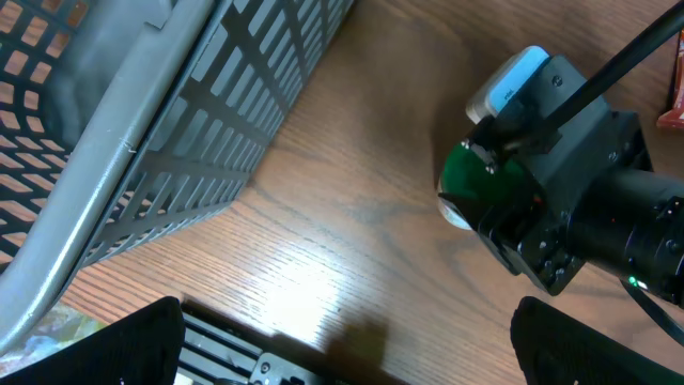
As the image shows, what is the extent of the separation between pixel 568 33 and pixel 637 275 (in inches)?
12.73

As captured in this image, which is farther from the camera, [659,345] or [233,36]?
[659,345]

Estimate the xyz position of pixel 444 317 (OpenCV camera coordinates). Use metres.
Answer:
(0.107, 0.134, 0.373)

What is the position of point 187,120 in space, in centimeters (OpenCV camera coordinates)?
(-7.4, -3.4, 16.4)

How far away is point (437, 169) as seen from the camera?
378mm

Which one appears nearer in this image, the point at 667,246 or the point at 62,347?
the point at 667,246

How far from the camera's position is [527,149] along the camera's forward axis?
0.550 feet

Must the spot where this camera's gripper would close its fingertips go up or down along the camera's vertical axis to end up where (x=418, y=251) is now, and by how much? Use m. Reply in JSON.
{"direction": "down", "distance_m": 0.030}

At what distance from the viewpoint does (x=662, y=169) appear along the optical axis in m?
0.370

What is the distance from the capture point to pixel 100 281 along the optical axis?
387 mm

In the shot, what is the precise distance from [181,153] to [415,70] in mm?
286

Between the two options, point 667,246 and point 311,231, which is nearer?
point 667,246

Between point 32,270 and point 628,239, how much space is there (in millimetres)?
237

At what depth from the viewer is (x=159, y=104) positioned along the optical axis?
0.110 meters

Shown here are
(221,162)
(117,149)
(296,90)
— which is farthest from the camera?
(296,90)

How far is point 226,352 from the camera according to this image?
0.360m

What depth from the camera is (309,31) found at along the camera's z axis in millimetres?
257

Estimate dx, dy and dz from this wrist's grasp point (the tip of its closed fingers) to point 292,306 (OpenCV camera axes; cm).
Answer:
(-5.6, 9.0, 28.4)

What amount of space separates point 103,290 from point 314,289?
23.9cm

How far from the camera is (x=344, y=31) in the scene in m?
0.386

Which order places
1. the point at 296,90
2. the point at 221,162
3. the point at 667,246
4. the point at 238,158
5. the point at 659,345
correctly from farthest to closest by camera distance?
1. the point at 659,345
2. the point at 296,90
3. the point at 238,158
4. the point at 221,162
5. the point at 667,246

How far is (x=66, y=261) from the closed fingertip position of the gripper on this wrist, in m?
0.088

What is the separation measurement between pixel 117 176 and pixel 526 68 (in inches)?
7.05

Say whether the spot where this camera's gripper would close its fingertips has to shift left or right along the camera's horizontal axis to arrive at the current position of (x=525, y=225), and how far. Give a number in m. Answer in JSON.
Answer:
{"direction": "right", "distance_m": 0.100}

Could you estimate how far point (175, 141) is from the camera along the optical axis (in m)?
0.165

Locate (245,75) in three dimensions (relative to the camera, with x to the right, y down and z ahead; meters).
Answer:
(-0.056, -0.066, 0.194)

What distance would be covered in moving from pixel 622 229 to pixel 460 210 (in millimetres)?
91
